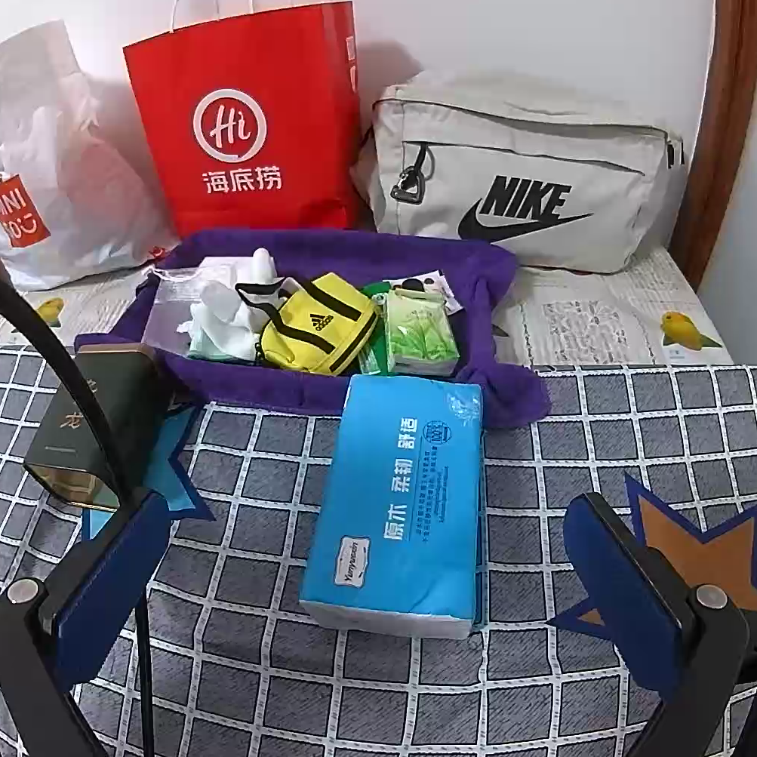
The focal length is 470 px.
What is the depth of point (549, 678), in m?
0.199
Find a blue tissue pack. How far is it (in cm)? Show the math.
Pixel: (399, 503)
Edge pixels: (322, 500), (484, 513)
Apparent span = √((484 - 322)² + (513 - 500)²) = 163 px
Actual span ≈ 8.8 cm
Depth = focal length · actual span / apparent span = 470 · 8.8 / 163 = 25.4 cm
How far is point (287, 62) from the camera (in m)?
0.375
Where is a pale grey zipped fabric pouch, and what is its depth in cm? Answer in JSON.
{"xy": [523, 170], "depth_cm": 42.1}
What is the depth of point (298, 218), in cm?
49.9
